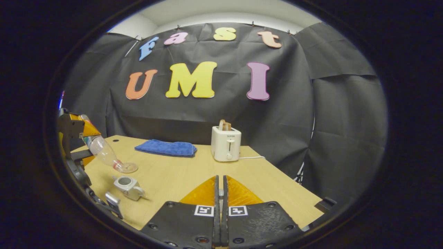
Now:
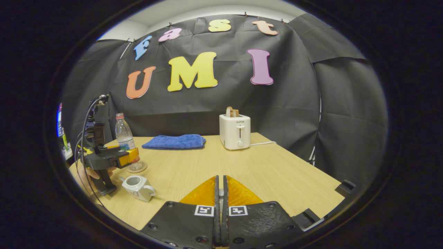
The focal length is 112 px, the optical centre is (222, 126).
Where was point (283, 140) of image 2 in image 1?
[272, 155]
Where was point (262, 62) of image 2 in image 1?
[260, 76]
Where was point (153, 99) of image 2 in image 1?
[150, 103]
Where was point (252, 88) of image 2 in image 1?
[248, 102]
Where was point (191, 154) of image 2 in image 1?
[181, 162]
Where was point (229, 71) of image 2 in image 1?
[227, 83]
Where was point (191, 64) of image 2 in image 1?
[191, 72]
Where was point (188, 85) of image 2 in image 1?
[186, 94]
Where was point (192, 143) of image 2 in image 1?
[183, 151]
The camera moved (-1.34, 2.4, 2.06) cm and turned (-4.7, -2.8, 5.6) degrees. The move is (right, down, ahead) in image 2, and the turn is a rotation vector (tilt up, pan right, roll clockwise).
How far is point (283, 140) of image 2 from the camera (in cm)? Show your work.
Match in image 1: (272, 155)
Lens distortion: too large to triangulate
Depth by eye ≈ 68.1 cm
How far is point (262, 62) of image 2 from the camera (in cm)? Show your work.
Match in image 1: (260, 76)
Lens distortion: too large to triangulate
Depth by eye ≈ 59.9 cm
